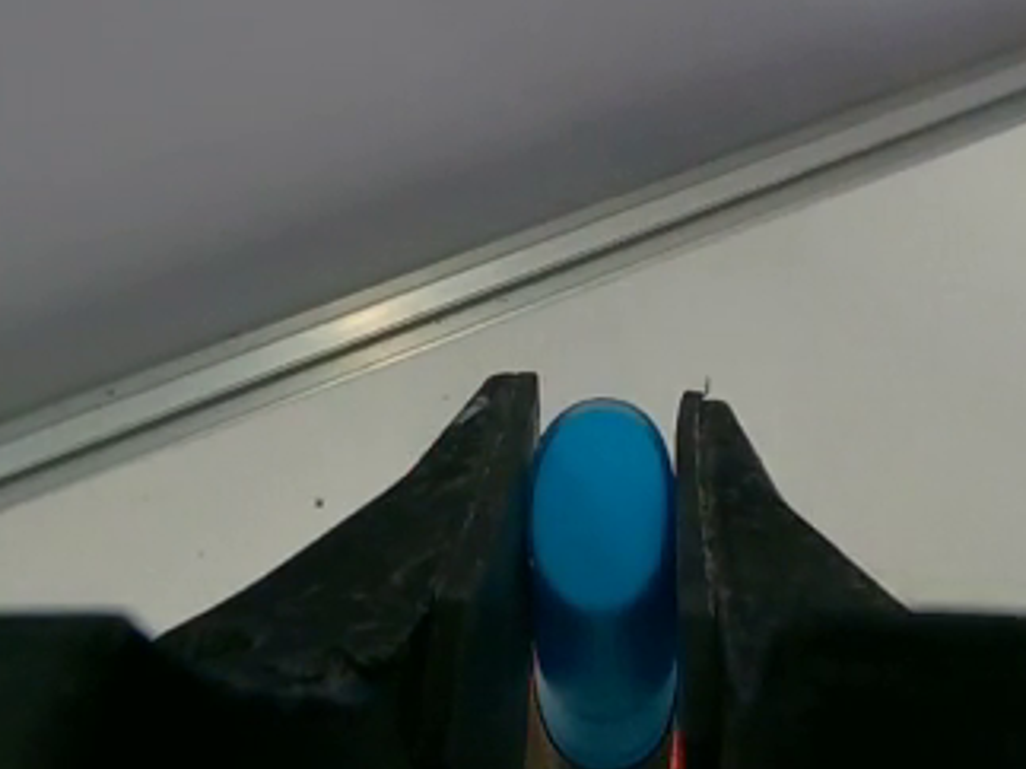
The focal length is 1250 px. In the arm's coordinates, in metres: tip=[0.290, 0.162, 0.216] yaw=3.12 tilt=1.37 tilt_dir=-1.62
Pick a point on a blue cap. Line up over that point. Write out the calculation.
Blue cap: pixel (601, 529)
Where the gripper would land: (522, 704)
Error right in the image ≈ -0.003 m
Error up in the image ≈ -0.018 m (as if seen from straight overhead; perspective puts the point's pixel above the landing spot)
Image right, in the arm's axes = (cos(yaw), sin(yaw)) = (cos(3.12), sin(3.12)) = (-1.000, 0.022)
Image up, in the arm's axes = (-sin(yaw), cos(yaw)) = (-0.022, -1.000)
Move = error right · image right + error up · image up = -0.003 · (-1.000, 0.022) + (-0.018) · (-0.022, -1.000) = (0.003, 0.018) m
Target = tip + move = (0.290, 0.162) + (0.003, 0.018) = (0.293, 0.180) m
Length of the move = √(0.003² + 0.018²) = 0.018 m
Lined up already (within 0.02 m)? 0.018 < 0.02, so yes
